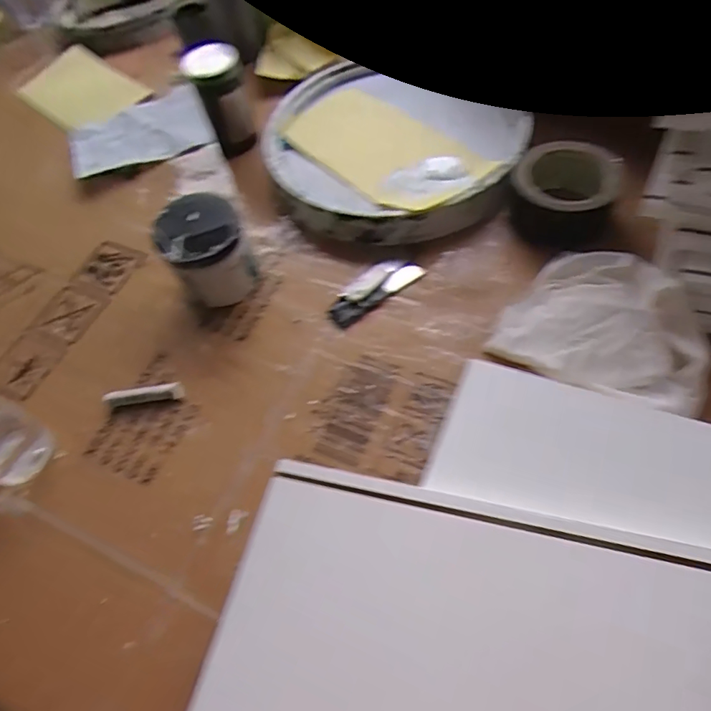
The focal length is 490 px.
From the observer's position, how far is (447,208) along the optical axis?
472 mm

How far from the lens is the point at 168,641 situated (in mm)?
339

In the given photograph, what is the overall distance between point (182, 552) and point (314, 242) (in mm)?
319

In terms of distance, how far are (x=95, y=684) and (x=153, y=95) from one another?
0.668 meters

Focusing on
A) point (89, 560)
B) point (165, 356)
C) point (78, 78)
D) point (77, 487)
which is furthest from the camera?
point (78, 78)

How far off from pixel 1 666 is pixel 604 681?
16.88 inches

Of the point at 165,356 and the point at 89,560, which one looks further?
the point at 165,356

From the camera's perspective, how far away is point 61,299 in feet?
1.695

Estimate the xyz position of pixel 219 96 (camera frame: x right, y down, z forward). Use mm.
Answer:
(-148, -282, 534)

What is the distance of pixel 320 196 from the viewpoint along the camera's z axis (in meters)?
0.505

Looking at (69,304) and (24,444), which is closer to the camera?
(24,444)

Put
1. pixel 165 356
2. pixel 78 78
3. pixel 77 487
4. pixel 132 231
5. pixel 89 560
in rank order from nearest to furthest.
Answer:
1. pixel 89 560
2. pixel 77 487
3. pixel 165 356
4. pixel 132 231
5. pixel 78 78

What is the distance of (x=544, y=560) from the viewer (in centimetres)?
40.8

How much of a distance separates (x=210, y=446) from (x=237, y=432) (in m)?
0.025

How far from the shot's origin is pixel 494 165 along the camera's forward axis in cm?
49.7

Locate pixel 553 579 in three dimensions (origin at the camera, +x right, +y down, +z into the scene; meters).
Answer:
(0.163, 0.185, 0.405)

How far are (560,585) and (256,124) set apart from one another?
0.587 m

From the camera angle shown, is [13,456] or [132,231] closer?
[13,456]

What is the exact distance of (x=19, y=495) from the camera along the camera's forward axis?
41.1cm

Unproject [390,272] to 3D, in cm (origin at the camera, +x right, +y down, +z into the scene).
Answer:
(3.5, -8.1, 48.2)

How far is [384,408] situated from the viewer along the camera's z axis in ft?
1.355

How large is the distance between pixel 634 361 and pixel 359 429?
21.4 centimetres

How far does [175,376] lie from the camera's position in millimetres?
452
